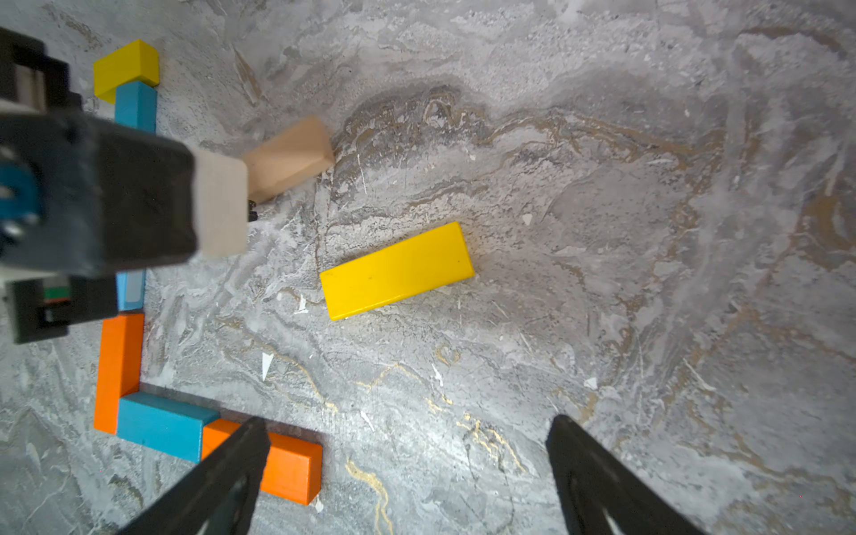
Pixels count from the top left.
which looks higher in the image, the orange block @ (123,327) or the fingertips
the orange block @ (123,327)
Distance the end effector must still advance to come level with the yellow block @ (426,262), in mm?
about 89 millimetres
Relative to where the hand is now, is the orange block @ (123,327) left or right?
left
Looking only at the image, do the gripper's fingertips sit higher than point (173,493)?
yes
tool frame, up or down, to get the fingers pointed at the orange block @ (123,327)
down
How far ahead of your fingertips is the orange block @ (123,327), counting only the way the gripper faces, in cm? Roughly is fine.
about 13 centimetres
